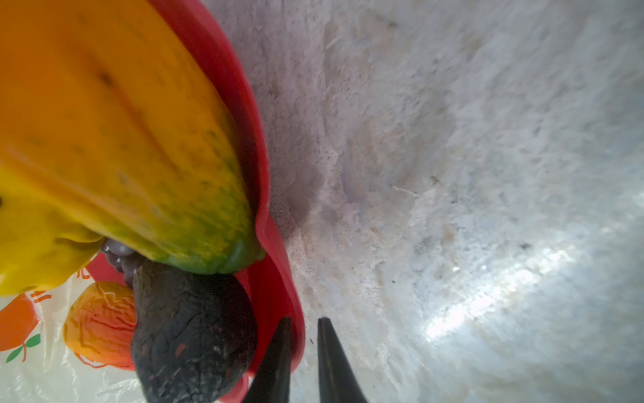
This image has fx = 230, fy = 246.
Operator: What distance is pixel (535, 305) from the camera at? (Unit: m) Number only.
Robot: 0.088
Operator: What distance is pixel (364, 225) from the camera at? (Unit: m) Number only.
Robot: 0.113
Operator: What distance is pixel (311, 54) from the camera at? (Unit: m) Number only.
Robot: 0.098
